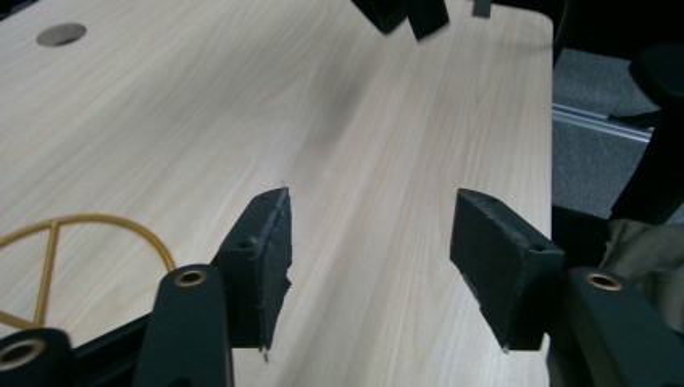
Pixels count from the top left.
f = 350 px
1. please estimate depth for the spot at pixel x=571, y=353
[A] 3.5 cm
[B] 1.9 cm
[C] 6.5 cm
C
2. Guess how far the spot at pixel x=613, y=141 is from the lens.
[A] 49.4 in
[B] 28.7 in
A
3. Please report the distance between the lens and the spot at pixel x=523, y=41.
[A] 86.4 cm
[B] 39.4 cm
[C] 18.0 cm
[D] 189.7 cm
B
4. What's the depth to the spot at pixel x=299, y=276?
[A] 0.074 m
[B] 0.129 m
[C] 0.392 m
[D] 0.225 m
D
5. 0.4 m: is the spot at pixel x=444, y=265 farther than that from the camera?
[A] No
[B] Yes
A
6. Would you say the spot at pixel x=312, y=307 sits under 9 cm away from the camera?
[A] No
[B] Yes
A
